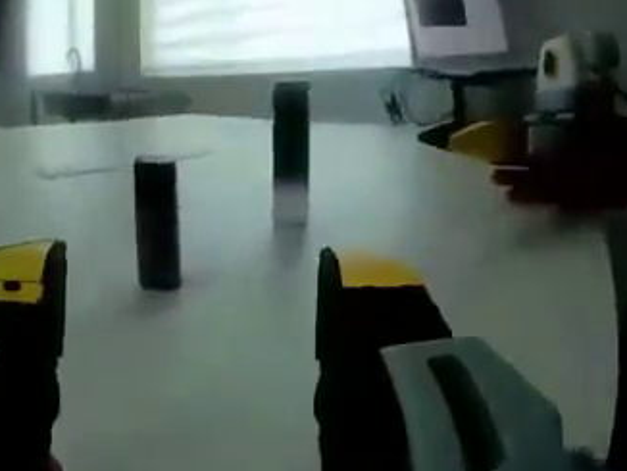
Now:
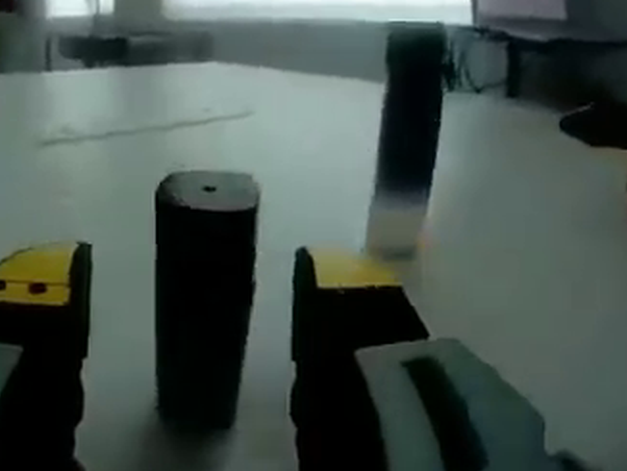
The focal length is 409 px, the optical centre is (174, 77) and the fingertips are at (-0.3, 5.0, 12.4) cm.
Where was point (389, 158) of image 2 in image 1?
[277, 166]
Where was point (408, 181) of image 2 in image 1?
[291, 179]
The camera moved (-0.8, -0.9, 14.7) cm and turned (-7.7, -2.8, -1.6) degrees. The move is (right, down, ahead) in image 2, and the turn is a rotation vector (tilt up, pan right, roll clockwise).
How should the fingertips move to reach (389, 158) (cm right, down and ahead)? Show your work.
Same point in image 1: (277, 166)
Lens distortion: too large to triangulate
Depth ≈ 18.5 cm
Right of the camera ≈ 11.0 cm
Down from the camera ≈ 4.1 cm
Offset = (right, down, depth) - fingertips = (11.0, 4.1, 18.5) - (-0.3, 5.0, 12.4) = (11.3, -0.9, 6.1) cm
Is that point where the fingertips would close? no
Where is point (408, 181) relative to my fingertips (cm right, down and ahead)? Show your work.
Same point in image 1: (291, 179)
Lens distortion: too large to triangulate
Depth ≈ 18.2 cm
Right of the camera ≈ 12.1 cm
Down from the camera ≈ 5.4 cm
Offset = (right, down, depth) - fingertips = (12.1, 5.4, 18.2) - (-0.3, 5.0, 12.4) = (12.4, 0.4, 5.8) cm
Is that point where the fingertips would close? no
